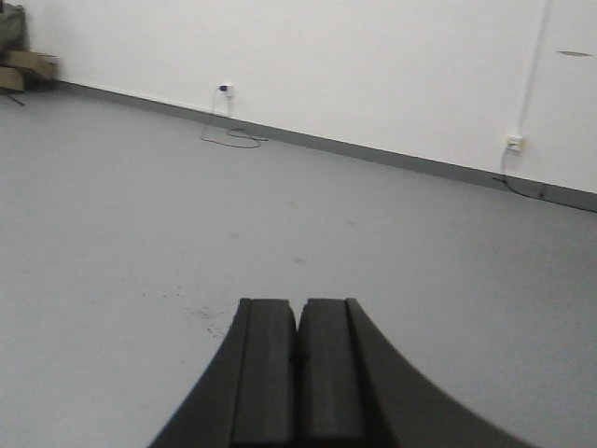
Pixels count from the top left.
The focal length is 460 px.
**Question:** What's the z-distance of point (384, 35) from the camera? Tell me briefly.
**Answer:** 2.84 metres, roughly.

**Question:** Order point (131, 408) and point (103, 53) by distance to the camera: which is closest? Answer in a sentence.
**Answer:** Point (131, 408) is closer to the camera.

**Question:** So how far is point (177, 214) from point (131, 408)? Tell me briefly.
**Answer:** 1.11 metres

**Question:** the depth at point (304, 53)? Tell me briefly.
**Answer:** 3.14 metres or so.

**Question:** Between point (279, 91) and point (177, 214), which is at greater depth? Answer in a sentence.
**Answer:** Point (279, 91) is the more distant one.

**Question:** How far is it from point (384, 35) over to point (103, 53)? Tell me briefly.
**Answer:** Just about 2.68 metres.

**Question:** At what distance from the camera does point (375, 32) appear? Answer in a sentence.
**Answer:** It's roughly 2.86 metres from the lens.

